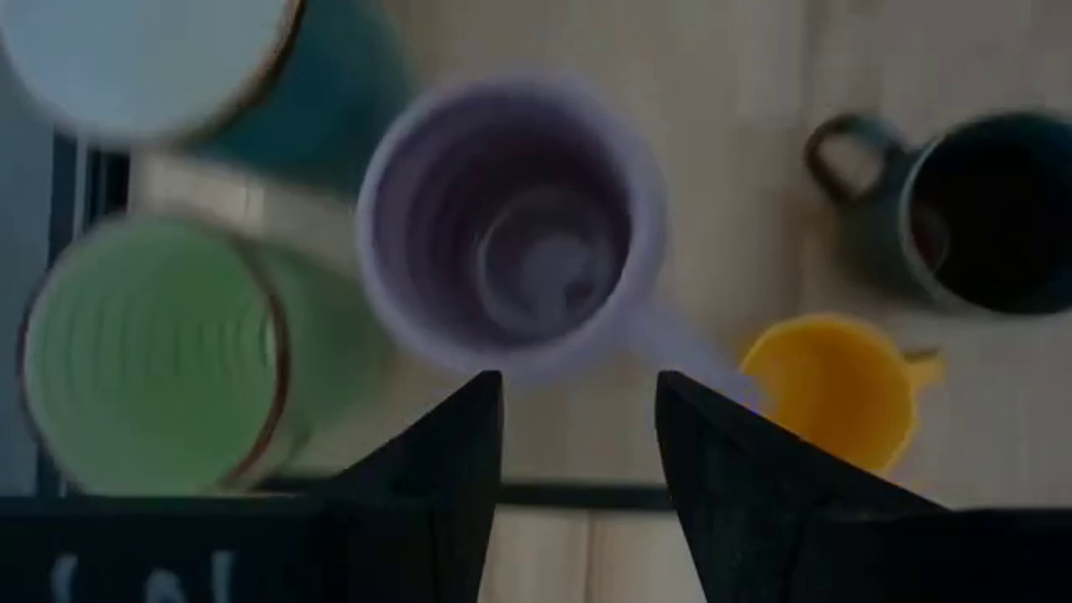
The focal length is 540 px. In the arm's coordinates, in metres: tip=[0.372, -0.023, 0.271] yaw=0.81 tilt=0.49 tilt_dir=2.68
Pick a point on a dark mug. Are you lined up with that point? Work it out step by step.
Dark mug: at (958, 220)
Spot straight below the gripper: (616, 379)
Error right in the picture ~ 0.212 m
Error up in the picture ~ 0.098 m
Picture right, in the arm's axes = (cos(yaw), sin(yaw)) = (cos(0.81), sin(0.81)) = (0.689, 0.724)
Picture up, in the arm's axes = (-sin(yaw), cos(yaw)) = (-0.724, 0.689)
Move = error right * picture right + error up * picture up = 0.212 * (0.689, 0.724) + 0.098 * (-0.724, 0.689) = (0.075, 0.221) m
Target = tip + move = (0.372, -0.023) + (0.075, 0.221) = (0.447, 0.198) m
Distance to move = sqrt(0.075**2 + 0.221**2) = 0.233 m
Lined up (within 0.02 m)? 0.233 >= 0.02, so no
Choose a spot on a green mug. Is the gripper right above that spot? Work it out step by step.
Green mug: at (203, 344)
Spot straight below the gripper: (616, 379)
Error right in the picture ~ -0.120 m
Error up in the picture ~ 0.014 m
Picture right, in the arm's axes = (cos(yaw), sin(yaw)) = (cos(0.81), sin(0.81)) = (0.689, 0.724)
Picture up, in the arm's axes = (-sin(yaw), cos(yaw)) = (-0.724, 0.689)
Move = error right * picture right + error up * picture up = -0.120 * (0.689, 0.724) + 0.014 * (-0.724, 0.689) = (-0.093, -0.077) m
Target = tip + move = (0.372, -0.023) + (-0.093, -0.077) = (0.279, -0.100) m
Distance to move = sqrt((-0.093)**2 + (-0.077)**2) = 0.121 m
Lined up (within 0.02 m)? 0.121 >= 0.02, so no
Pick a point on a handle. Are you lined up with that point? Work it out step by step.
Handle: at (855, 126)
Spot straight below the gripper: (616, 379)
Error right in the picture ~ 0.125 m
Error up in the picture ~ 0.130 m
Picture right, in the arm's axes = (cos(yaw), sin(yaw)) = (cos(0.81), sin(0.81)) = (0.689, 0.724)
Picture up, in the arm's axes = (-sin(yaw), cos(yaw)) = (-0.724, 0.689)
Move = error right * picture right + error up * picture up = 0.125 * (0.689, 0.724) + 0.130 * (-0.724, 0.689) = (-0.008, 0.180) m
Target = tip + move = (0.372, -0.023) + (-0.008, 0.180) = (0.364, 0.157) m
Distance to move = sqrt((-0.008)**2 + 0.180**2) = 0.180 m
Lined up (within 0.02 m)? 0.180 >= 0.02, so no
